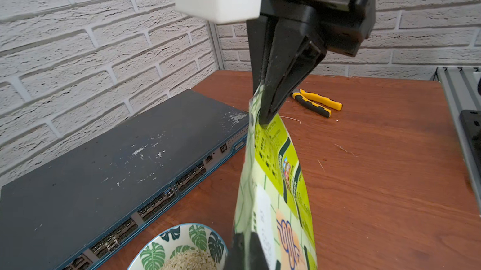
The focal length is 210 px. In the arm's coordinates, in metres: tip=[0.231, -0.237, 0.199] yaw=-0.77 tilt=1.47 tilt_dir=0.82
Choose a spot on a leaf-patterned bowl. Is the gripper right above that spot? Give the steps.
Leaf-patterned bowl: pixel (190, 236)
Where the gripper would land: (247, 239)
Gap right in the picture ≈ -0.099 m
Gap up in the picture ≈ 0.093 m
Picture right, in the arm's axes = (cos(yaw), sin(yaw)) = (cos(-0.77), sin(-0.77)) = (0.718, -0.696)
Picture up, in the arm's axes = (-sin(yaw), cos(yaw)) = (0.696, 0.718)
Move = gap right * picture right + gap up * picture up = -0.099 * (0.718, -0.696) + 0.093 * (0.696, 0.718) = (-0.006, 0.136) m
Goal = tip + move = (0.231, -0.237) + (-0.006, 0.136) = (0.225, -0.101) m
Length of the move = sqrt((-0.006)^2 + 0.136^2) = 0.136 m
Lined up (within 0.02 m)? 0.136 >= 0.02, so no
